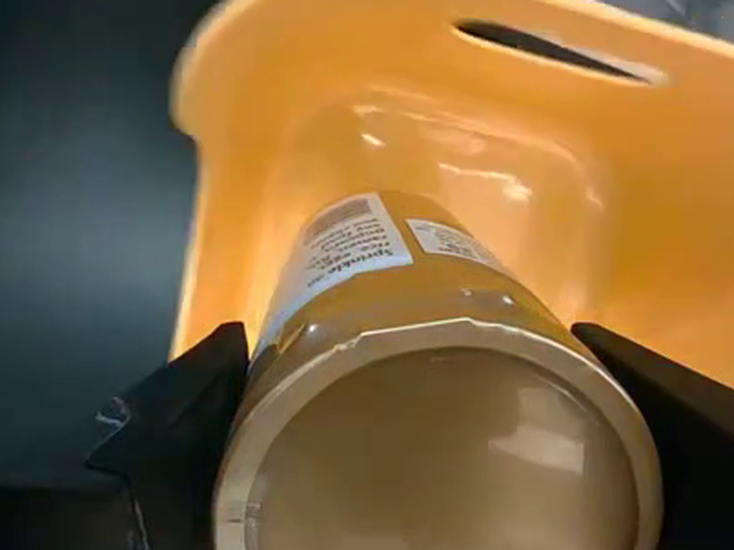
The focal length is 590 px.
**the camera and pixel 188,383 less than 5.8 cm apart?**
nope

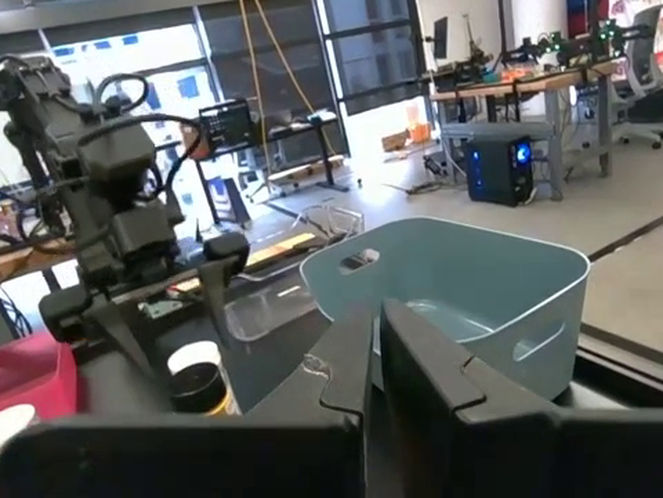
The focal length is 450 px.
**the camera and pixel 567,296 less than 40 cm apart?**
yep

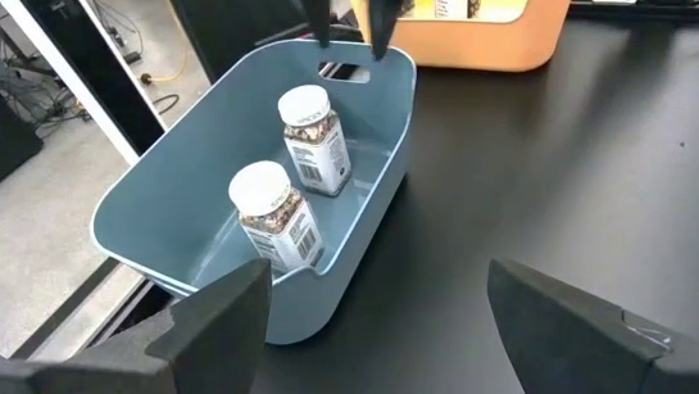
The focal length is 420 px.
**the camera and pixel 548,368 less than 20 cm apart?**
yep

